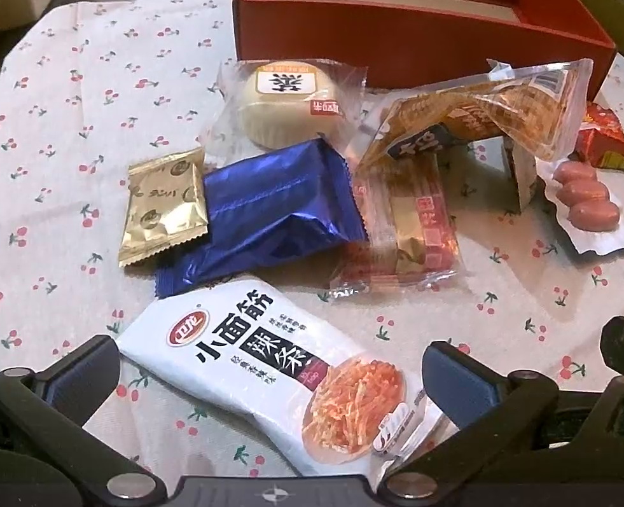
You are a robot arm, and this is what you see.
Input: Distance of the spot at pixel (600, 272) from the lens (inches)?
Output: Approximately 9.8 in
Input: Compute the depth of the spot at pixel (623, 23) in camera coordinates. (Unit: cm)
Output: Approximately 41.9 cm
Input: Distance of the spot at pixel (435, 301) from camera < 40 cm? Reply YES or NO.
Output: YES
